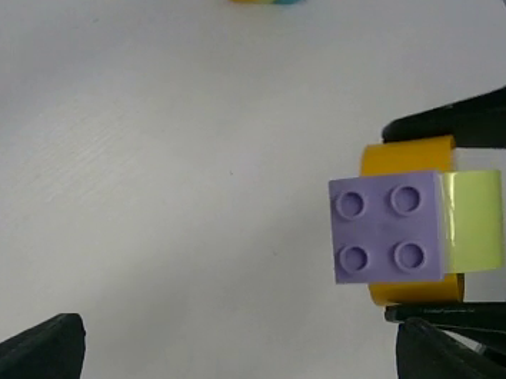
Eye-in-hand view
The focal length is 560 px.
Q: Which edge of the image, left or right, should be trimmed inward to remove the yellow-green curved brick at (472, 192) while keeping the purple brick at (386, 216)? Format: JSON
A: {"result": "right"}
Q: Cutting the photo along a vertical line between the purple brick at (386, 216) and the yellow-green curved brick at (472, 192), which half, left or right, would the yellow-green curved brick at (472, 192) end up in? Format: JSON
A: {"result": "right"}
